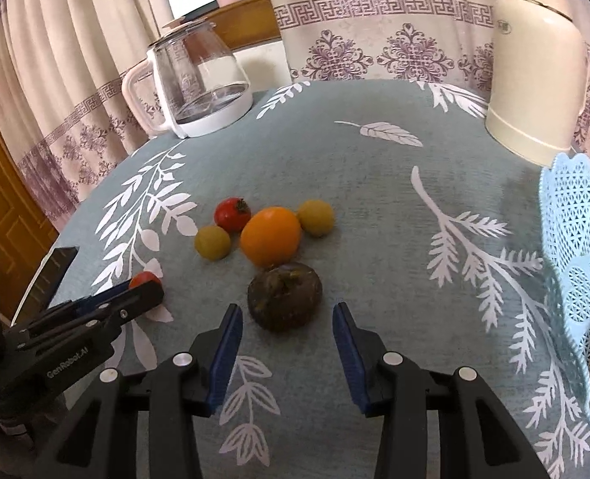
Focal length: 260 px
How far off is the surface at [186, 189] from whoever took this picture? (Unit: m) 0.264m
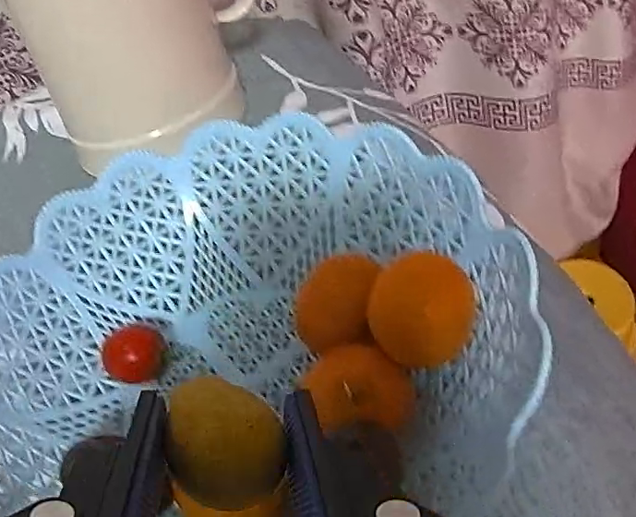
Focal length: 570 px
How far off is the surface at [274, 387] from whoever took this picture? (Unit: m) 0.216m
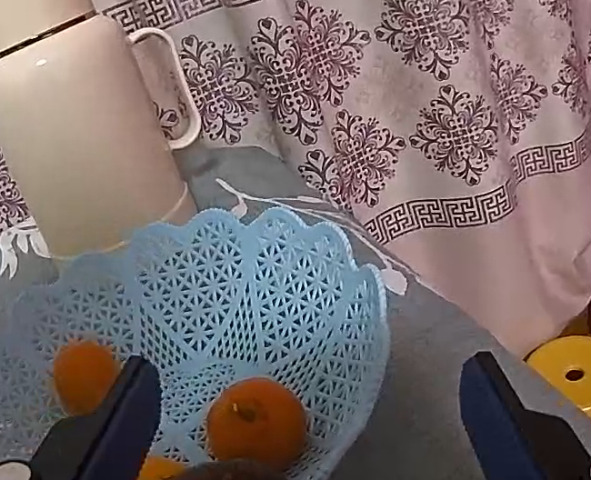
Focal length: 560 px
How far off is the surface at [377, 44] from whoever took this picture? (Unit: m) 0.700m
